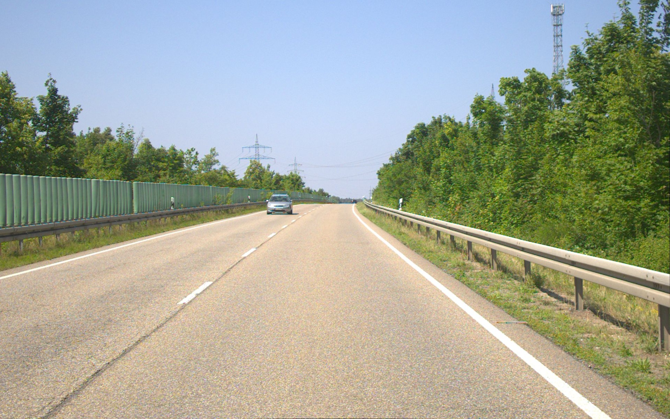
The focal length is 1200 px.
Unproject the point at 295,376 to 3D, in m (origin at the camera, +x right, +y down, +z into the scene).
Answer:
(-0.31, 1.40, 9.89)

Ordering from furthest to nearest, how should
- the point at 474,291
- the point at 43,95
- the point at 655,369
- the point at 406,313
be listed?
the point at 43,95 > the point at 474,291 > the point at 406,313 > the point at 655,369

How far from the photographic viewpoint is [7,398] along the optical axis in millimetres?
8770

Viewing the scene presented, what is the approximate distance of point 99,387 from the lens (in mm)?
9344

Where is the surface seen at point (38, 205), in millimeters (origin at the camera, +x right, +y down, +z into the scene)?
(-7260, 0, 29484)

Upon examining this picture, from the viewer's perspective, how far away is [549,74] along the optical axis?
199ft

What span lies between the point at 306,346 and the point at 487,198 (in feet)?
135

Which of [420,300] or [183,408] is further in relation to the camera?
[420,300]

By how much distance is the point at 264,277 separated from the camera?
21.3 meters

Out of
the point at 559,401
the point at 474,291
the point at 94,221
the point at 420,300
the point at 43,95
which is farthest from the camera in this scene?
the point at 43,95

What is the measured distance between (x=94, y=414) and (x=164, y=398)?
0.78 m

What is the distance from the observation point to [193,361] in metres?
10.6

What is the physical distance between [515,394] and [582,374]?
4.01 feet

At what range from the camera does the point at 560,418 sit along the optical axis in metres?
8.18

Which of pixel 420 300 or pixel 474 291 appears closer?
pixel 420 300

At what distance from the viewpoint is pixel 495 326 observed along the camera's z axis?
45.2ft

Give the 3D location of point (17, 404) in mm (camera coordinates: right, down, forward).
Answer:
(-2261, 1416, 8568)

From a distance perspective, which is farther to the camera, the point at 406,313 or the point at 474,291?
the point at 474,291

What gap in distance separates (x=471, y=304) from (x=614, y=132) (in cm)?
1995

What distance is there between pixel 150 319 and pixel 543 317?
4.85 metres

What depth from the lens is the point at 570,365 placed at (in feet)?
35.2

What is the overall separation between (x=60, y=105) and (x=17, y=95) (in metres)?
5.65

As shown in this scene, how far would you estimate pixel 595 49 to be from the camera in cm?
3683
